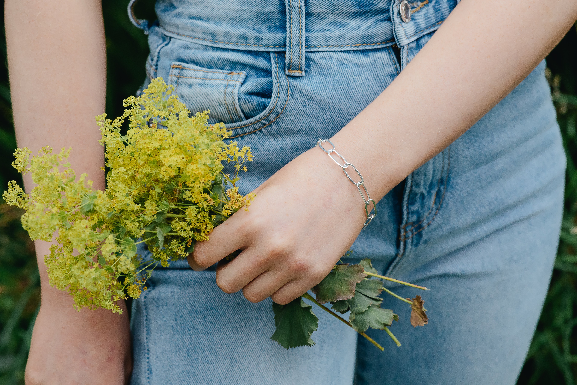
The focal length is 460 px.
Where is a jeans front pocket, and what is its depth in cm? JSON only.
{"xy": [231, 87], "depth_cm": 31.3}
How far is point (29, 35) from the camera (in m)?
0.316
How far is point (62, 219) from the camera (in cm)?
25.6
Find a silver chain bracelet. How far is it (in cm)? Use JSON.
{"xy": [358, 184], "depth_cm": 28.7}
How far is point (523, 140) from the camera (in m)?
0.387
